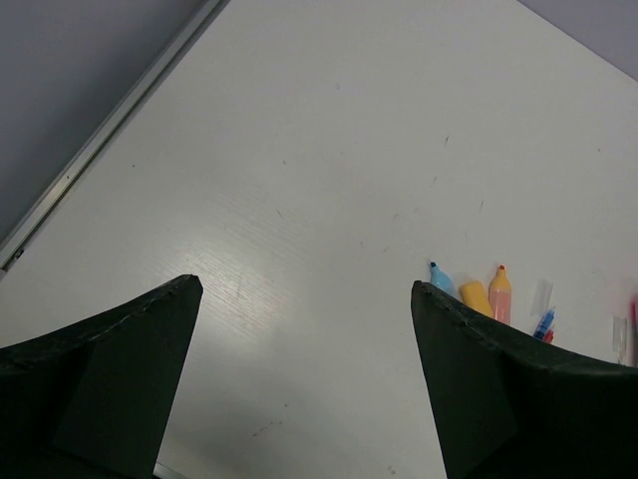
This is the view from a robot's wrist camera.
**Is the light-blue marker at pixel (442, 276) right of the gripper or left of it?
(1) right
(2) left**
(1) right

**Relative to where the hand is now, is the orange highlighter at pixel (499, 286) left or right?
(1) left
(2) right**
(2) right

**How deep is the light-blue marker at pixel (442, 276) relative to the fingertips, in the gripper's pointing direction?
(1) 7.7 cm
(2) 15.4 cm
(3) 30.5 cm
(4) 60.7 cm**
(2) 15.4 cm

